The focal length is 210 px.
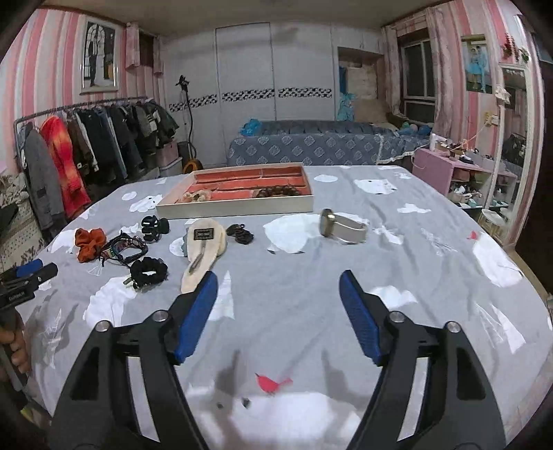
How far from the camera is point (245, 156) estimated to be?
1615 millimetres

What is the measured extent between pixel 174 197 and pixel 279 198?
10.90 inches

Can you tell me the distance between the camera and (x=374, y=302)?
0.264 ft

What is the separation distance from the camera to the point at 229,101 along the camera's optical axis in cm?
312.3

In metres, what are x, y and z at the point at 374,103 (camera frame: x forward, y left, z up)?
(3.080, -1.733, 2.059)

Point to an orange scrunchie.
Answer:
[88, 242]

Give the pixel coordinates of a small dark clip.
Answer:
(240, 234)

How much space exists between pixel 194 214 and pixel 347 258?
0.302 m

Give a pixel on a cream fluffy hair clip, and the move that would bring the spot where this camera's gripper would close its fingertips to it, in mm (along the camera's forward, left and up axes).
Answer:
(204, 250), offset (157, 102, -6)

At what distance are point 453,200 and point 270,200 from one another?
1876 millimetres

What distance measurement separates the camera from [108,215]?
0.459 metres

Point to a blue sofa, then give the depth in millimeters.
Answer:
[311,145], 1598 millimeters

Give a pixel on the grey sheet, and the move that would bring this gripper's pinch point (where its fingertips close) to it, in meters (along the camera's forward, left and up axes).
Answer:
(414, 277), offset (0.095, -0.176, -0.036)

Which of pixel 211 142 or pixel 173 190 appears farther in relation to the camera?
pixel 211 142

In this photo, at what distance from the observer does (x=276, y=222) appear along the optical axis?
1.242ft

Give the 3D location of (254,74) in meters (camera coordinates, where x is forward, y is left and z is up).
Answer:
(2.899, 0.352, 2.382)

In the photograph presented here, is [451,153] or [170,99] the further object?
[170,99]

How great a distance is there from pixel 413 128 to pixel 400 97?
0.883 m

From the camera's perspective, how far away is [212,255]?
28.4 centimetres

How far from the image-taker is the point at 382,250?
0.919 ft

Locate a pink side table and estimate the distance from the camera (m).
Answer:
(446, 166), 1.231 m

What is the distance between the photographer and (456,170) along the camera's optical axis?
1.259 meters

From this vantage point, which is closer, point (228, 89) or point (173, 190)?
point (173, 190)
